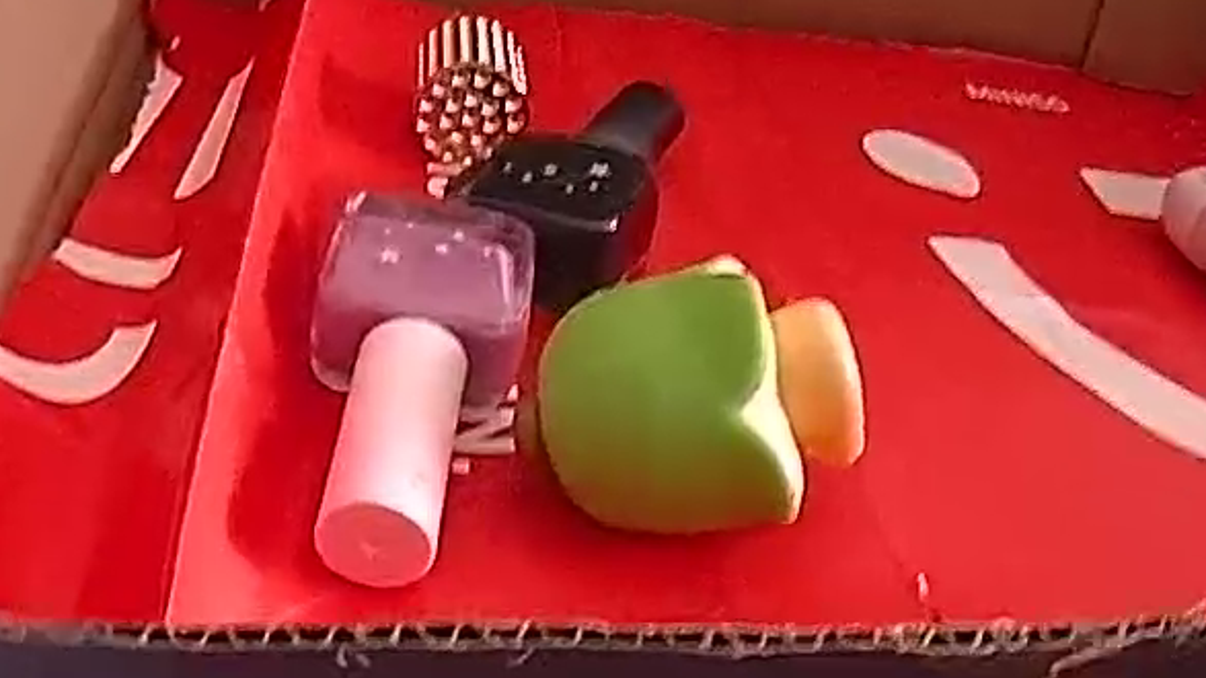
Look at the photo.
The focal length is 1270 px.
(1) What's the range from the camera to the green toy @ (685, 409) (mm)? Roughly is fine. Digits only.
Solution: 173
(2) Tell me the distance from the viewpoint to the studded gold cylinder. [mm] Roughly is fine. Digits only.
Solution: 258
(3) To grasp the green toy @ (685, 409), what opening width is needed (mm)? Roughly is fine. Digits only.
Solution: 49
